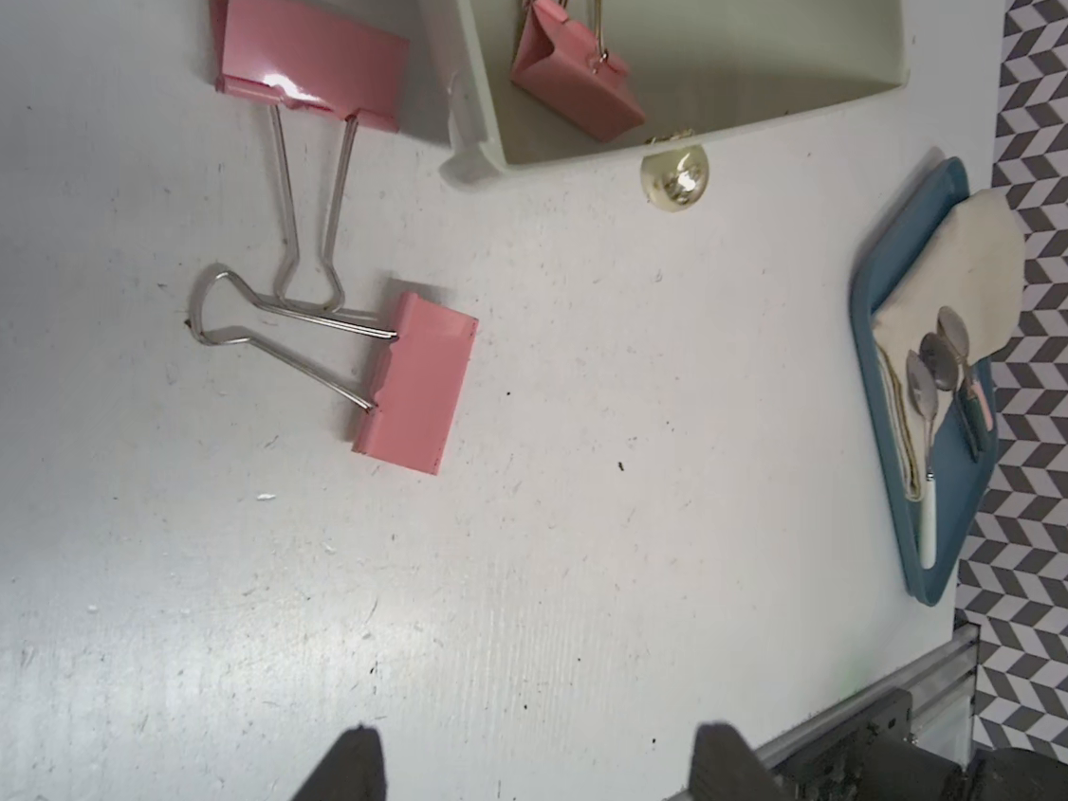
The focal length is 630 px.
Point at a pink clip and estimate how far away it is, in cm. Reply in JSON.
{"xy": [582, 85], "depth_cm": 22.3}
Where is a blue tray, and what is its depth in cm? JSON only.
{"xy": [962, 476], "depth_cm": 57.9}
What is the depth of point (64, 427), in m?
0.161
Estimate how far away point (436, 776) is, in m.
0.240
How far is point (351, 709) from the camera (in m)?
0.216
